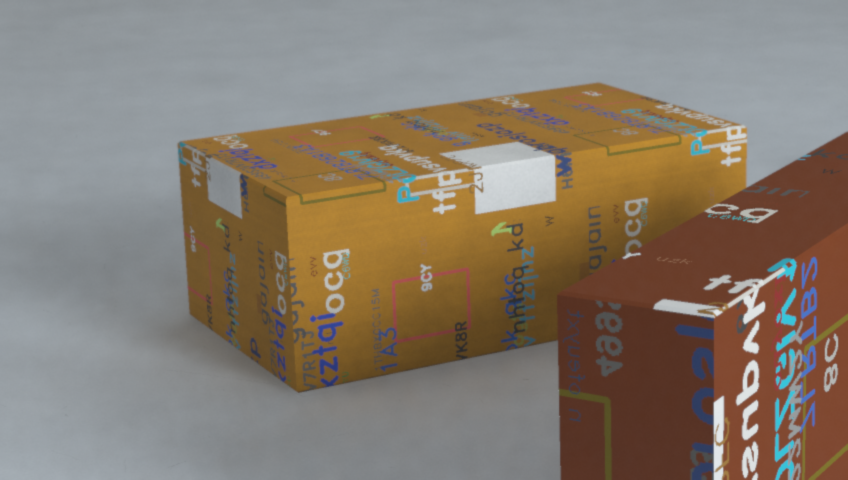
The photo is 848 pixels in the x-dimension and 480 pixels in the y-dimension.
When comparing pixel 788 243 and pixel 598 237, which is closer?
pixel 788 243

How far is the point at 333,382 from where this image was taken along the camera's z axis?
2.054ft

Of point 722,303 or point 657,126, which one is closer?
point 722,303

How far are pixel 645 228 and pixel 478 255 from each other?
63 millimetres

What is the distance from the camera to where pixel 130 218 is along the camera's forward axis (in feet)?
2.73

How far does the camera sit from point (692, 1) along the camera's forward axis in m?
1.32

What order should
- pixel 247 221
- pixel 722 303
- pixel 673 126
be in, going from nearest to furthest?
1. pixel 722 303
2. pixel 247 221
3. pixel 673 126

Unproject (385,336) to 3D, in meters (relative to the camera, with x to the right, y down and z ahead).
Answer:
(-0.012, 0.030, 0.631)

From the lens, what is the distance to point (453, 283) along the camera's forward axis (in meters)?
0.64

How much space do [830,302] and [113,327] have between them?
11.58 inches

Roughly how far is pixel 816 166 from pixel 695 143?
12.8 cm

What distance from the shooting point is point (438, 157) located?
25.49 inches

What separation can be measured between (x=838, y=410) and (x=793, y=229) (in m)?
0.05

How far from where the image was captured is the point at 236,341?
0.66 meters

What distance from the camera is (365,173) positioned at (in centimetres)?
63.0

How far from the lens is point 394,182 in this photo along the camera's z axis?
620mm

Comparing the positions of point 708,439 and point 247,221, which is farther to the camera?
point 247,221

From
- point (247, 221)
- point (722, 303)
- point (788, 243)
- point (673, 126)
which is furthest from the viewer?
point (673, 126)

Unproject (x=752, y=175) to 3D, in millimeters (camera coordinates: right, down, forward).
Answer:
(140, -28, 865)

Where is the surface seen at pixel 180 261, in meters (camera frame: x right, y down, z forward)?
(-0.093, 0.008, 0.769)

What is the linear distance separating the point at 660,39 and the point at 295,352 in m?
0.62

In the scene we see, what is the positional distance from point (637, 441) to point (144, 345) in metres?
0.27

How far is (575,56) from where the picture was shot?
45.09 inches
